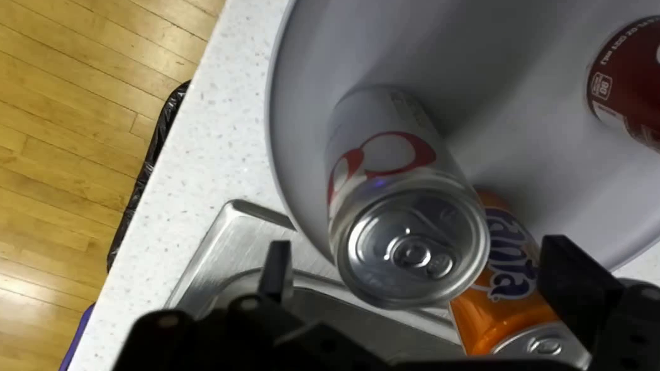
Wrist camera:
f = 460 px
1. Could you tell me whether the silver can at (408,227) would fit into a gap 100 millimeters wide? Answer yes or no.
yes
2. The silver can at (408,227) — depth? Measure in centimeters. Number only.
15.4
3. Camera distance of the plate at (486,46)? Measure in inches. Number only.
9.0
